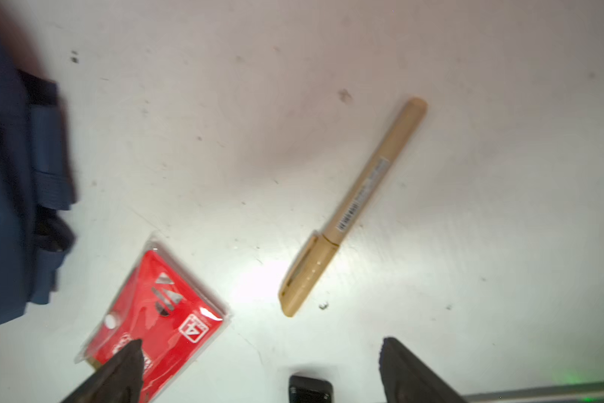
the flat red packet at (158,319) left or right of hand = left
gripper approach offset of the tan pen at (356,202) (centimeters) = 7.3
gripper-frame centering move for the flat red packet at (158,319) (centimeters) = left: 9.0, down: 7.6
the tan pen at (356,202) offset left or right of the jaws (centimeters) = right: 5.1
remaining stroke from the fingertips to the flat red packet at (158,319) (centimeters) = 8.1
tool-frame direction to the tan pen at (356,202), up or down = up
